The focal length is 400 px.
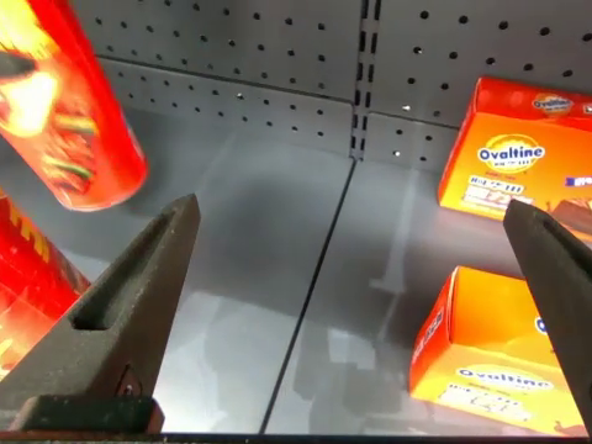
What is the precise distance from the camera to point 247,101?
0.374 m

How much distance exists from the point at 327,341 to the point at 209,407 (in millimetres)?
87

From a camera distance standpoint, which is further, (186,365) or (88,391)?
(186,365)

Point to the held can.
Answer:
(74,117)

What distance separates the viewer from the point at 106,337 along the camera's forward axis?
7.6cm

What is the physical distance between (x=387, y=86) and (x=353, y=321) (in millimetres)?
183

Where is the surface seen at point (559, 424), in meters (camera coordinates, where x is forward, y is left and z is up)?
(0.217, -0.149, -0.115)

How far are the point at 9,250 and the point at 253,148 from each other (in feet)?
0.801

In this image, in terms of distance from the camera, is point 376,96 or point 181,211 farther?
point 376,96

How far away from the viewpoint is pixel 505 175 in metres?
0.296

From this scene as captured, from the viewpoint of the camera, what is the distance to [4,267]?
17.9 centimetres

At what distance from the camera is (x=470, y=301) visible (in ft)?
0.590

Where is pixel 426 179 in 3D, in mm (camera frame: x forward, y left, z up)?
(365, -120, 39)

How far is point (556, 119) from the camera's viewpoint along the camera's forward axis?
0.252 meters

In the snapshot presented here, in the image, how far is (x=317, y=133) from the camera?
0.376m

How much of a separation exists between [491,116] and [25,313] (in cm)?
28.4

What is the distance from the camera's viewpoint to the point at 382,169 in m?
0.374
